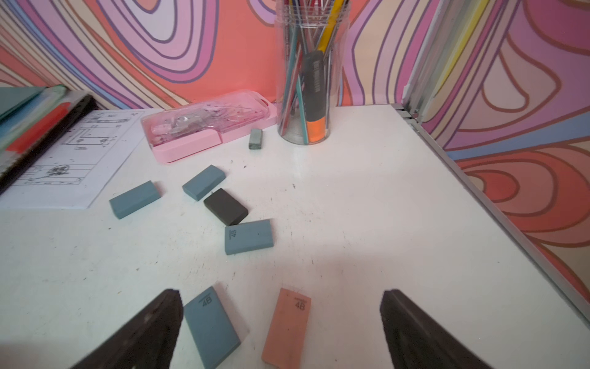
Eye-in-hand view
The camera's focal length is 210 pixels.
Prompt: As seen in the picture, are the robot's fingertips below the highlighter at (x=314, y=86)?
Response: yes

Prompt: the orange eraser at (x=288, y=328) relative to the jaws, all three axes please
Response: 0.1 centimeters left / 7.1 centimeters down / 3.1 centimeters forward

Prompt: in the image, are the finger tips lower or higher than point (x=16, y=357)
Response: higher

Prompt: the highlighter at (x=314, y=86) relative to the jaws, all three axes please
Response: 3.1 centimeters right / 7.5 centimeters up / 22.9 centimeters forward

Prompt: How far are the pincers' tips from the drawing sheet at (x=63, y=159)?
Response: 37.2 centimeters

